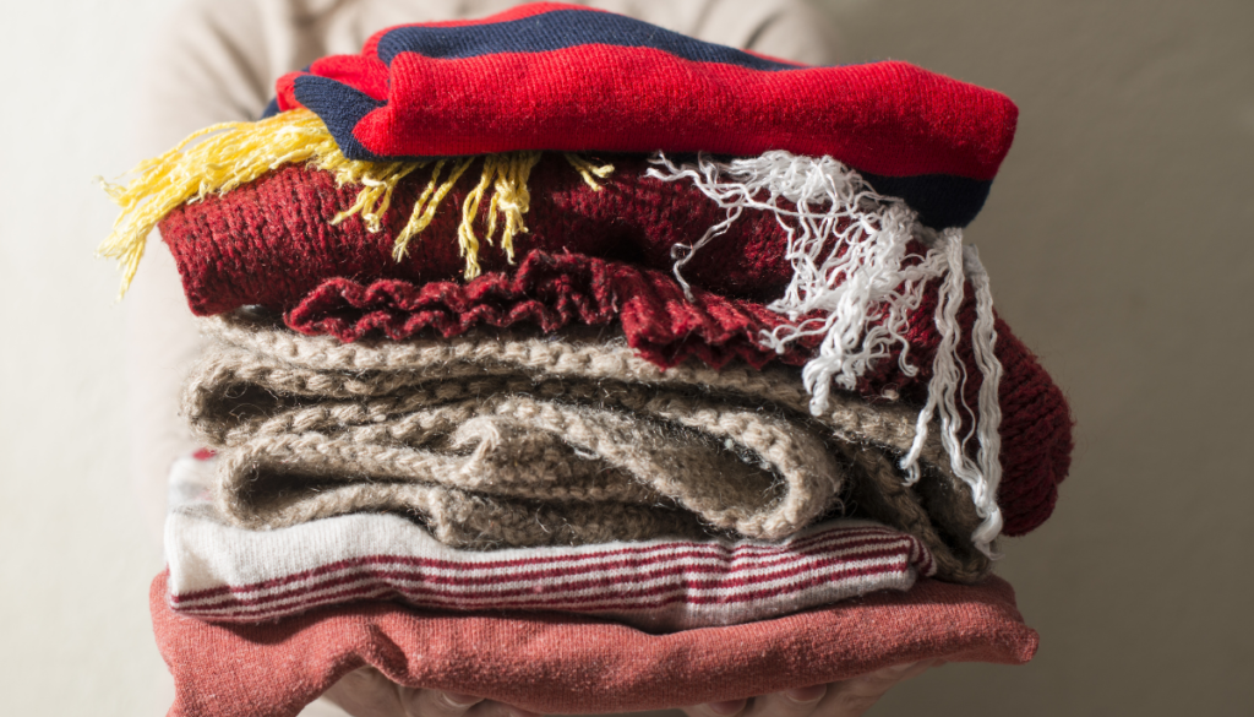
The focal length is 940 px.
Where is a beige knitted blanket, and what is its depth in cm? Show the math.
Pixel: (554, 445)
Opposite edges: (184, 407), (968, 495)
Size in pixels = sqrt((968 - 184)^2 + (495 - 407)^2) = 789 px
Physical size ≈ 33.4 cm
Depth = focal length * physical size / size in pixels = 940 * 33.4 / 789 = 39.8 cm
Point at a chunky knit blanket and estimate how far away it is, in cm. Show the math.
Pixel: (588, 288)
Opposite edges: (174, 212), (1052, 381)
Size in pixels = sqrt((1052 - 174)^2 + (381 - 212)^2) = 894 px
Physical size ≈ 36.7 cm
Depth = focal length * physical size / size in pixels = 940 * 36.7 / 894 = 38.6 cm
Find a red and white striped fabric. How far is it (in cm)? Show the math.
Pixel: (517, 577)
Opposite edges: (172, 565), (931, 571)
Size in pixels = sqrt((931 - 172)^2 + (571 - 565)^2) = 759 px
Physical size ≈ 31.9 cm
Depth = focal length * physical size / size in pixels = 940 * 31.9 / 759 = 39.5 cm
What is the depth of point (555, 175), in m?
0.401
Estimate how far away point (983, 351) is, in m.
0.395
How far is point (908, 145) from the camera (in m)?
0.409
